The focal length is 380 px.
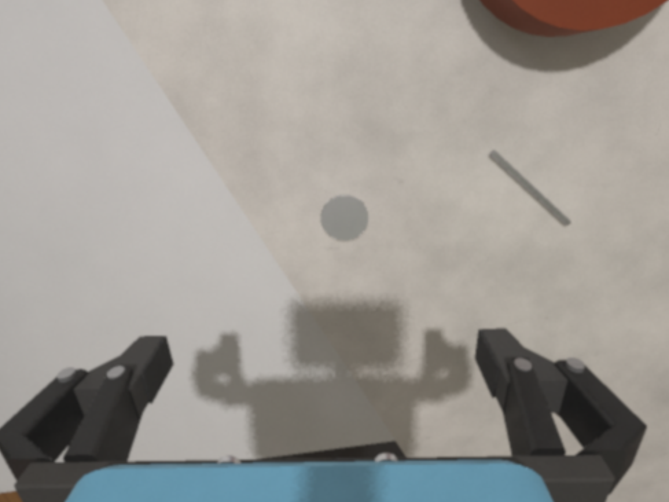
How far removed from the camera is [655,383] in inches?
9.93

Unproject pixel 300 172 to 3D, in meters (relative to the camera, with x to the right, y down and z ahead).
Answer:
(-0.018, -0.041, 0.193)

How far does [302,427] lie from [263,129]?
0.651ft

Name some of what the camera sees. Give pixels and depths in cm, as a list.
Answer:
- coin [344, 217]: 20.1 cm

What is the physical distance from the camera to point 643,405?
26.0cm

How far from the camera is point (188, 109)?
179mm

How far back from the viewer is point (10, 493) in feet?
4.750

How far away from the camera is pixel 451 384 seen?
9.89 inches

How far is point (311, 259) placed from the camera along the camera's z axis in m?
0.213

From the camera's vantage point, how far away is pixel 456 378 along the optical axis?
24.9 cm

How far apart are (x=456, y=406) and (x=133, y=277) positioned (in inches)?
8.59

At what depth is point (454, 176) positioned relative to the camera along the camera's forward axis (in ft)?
0.637

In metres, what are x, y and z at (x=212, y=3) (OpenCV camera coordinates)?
(-0.055, -0.110, 0.160)

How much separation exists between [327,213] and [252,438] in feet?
0.566

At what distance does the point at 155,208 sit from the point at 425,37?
16.1 centimetres
